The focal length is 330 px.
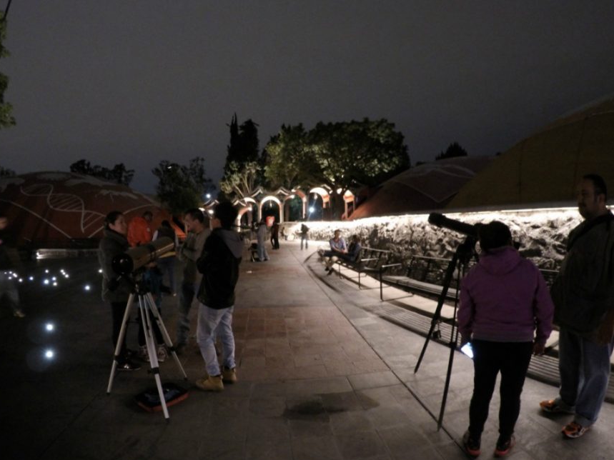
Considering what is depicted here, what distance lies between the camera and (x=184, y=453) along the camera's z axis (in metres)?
2.55

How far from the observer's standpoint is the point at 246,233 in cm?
2270

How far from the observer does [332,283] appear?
9.56m

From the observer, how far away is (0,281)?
6207 mm

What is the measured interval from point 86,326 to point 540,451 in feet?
21.6

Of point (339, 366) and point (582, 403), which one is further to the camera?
point (339, 366)

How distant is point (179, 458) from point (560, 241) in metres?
7.22

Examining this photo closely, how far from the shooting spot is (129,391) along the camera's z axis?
11.6ft

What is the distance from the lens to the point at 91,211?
26.8m

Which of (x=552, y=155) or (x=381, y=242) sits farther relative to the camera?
(x=381, y=242)

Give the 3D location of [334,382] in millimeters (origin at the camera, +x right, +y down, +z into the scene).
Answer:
(326, 1770, 3740)

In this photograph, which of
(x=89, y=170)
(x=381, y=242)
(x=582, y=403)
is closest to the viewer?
(x=582, y=403)

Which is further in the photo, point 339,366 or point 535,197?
point 535,197

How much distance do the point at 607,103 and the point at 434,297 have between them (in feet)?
19.8

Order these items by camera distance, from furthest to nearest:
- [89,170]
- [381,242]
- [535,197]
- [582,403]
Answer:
[89,170] > [381,242] > [535,197] > [582,403]

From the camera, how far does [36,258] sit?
16.5m

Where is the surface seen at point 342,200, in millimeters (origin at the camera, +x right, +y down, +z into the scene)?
(3793, -3100, 34539)

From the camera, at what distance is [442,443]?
2.68 metres

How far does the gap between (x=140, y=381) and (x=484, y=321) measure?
12.2 ft

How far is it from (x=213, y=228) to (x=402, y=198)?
21735 mm

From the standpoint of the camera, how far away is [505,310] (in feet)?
7.73

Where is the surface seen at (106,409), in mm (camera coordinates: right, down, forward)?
(-1979, 1775, 3200)

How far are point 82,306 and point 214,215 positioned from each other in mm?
5535
